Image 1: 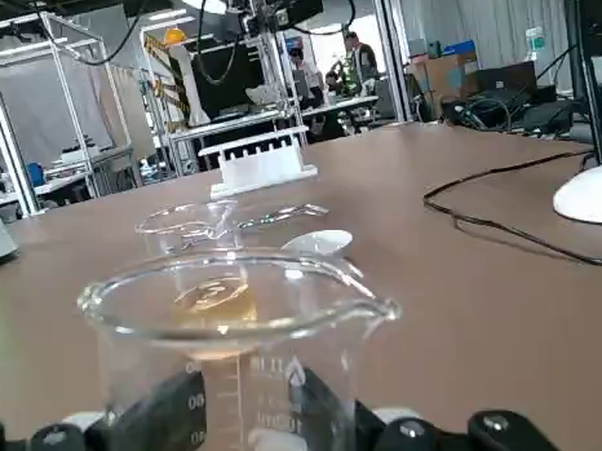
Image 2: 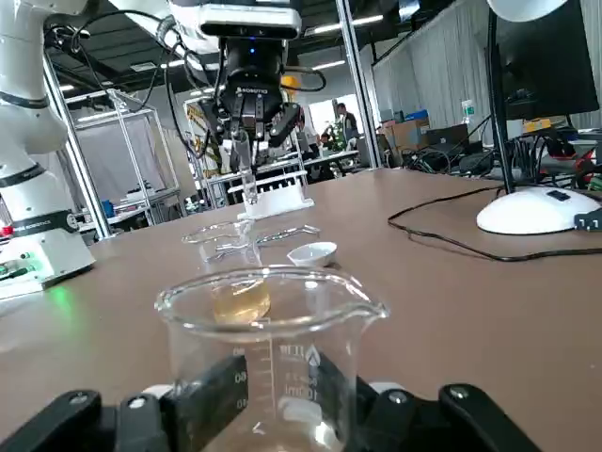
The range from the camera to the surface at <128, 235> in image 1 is 84.1 cm.
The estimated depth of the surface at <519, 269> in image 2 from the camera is 35.4 cm.
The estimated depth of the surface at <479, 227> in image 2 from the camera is 49.7 cm.
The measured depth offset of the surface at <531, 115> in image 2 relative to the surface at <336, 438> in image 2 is 94.4 cm.
